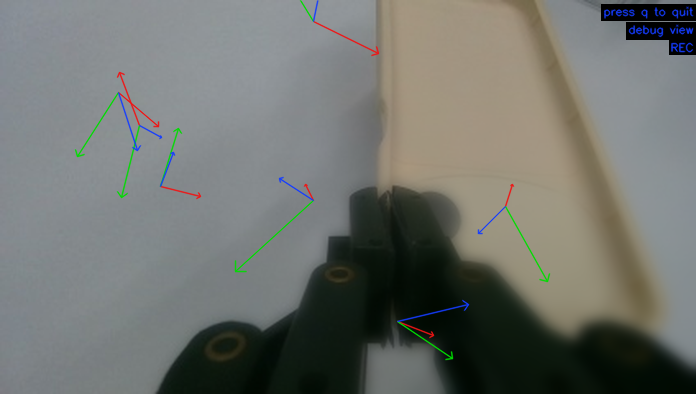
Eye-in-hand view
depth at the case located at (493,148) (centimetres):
12.3
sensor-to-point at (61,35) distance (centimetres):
22.3
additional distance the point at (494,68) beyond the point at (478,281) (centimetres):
8.7
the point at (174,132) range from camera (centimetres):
19.1
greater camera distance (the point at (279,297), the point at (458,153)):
point at (279,297)
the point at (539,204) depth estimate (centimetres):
10.9
